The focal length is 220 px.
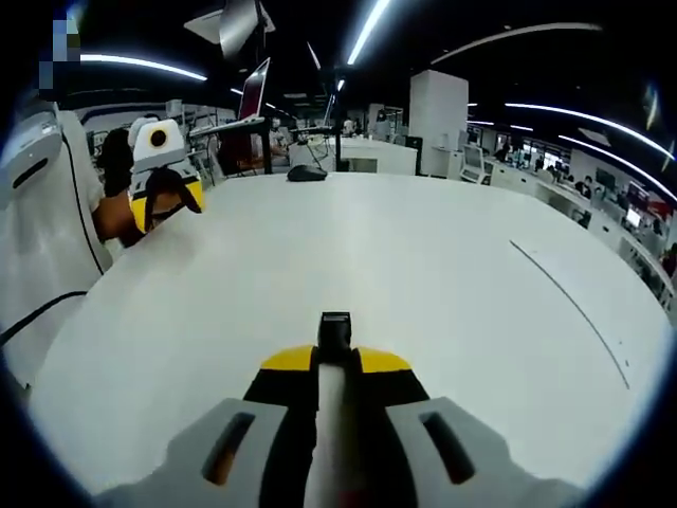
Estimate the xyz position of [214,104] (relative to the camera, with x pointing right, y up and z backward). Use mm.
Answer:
(-3234, 4016, -4283)

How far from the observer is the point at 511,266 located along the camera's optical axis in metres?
0.206

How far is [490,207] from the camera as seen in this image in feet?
1.315

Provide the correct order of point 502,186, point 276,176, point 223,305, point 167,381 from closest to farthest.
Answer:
point 167,381 < point 223,305 < point 276,176 < point 502,186

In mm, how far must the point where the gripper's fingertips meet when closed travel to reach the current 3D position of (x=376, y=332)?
21

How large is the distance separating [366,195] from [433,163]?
4.184 m

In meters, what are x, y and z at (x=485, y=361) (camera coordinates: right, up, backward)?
(0.096, -0.068, -0.112)

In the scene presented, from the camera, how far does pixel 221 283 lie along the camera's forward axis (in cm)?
18.7

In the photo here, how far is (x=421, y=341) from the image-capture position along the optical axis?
5.26 inches

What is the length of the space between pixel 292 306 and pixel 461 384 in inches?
5.09

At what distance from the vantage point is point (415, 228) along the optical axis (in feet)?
0.944

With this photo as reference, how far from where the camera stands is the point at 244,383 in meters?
0.108

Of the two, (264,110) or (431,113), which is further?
(431,113)

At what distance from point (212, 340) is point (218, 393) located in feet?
0.141

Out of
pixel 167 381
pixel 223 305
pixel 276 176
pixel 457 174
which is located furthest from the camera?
pixel 457 174

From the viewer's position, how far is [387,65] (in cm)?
358.2

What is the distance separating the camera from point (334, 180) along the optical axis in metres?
0.532

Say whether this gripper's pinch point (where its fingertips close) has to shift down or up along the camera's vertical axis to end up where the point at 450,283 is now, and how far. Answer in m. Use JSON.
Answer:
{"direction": "up", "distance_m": 0.032}

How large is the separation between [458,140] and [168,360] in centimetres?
438.3

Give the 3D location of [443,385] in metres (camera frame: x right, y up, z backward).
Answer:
(0.061, -0.074, -0.104)

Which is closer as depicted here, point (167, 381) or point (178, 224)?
point (167, 381)

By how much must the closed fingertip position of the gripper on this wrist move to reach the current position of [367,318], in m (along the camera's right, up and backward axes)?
(0.010, 0.012, -0.026)

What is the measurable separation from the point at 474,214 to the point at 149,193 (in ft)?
1.641

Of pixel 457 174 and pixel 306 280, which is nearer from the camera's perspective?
pixel 306 280

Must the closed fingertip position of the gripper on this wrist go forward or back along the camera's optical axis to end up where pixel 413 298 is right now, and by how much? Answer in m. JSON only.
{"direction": "forward", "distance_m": 0.041}

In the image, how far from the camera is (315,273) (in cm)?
20.1

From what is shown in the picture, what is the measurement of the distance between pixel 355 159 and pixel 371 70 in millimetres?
3954
